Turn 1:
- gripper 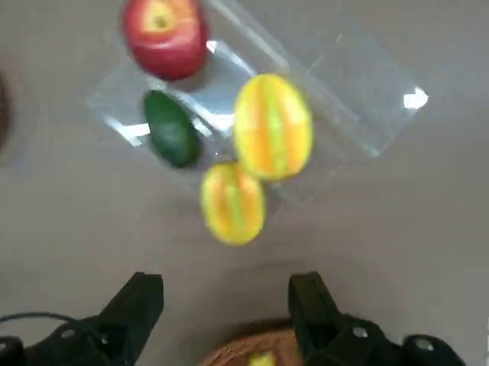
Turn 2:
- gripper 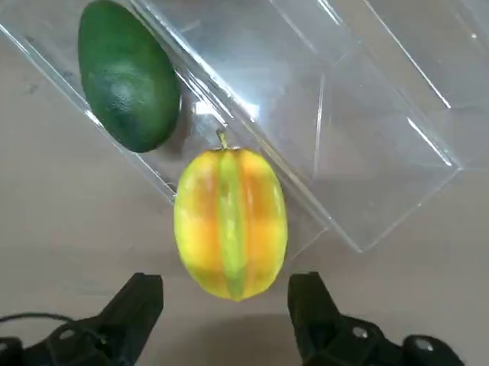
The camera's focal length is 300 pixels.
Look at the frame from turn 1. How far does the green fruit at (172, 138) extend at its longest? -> Approx. 94 millimetres
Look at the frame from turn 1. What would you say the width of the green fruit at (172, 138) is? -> Approx. 50 millimetres
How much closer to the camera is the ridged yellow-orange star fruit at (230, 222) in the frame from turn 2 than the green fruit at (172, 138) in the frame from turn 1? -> 161 millimetres
